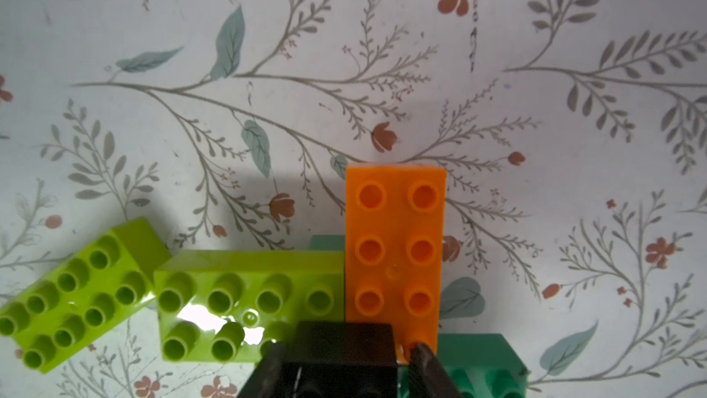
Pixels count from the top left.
Reading the picture like a line of English text, which of the lime green brick seen at (98,287) or the small black square plastic brick seen at (339,362) would you reach last? the small black square plastic brick
If I draw an arrow from the lime green brick seen at (98,287) to the gripper, does it point left or right? right
If someone denied that the lime green brick seen at (98,287) is nearer the camera than the small black square plastic brick seen at (339,362), would they be right or wrong? right
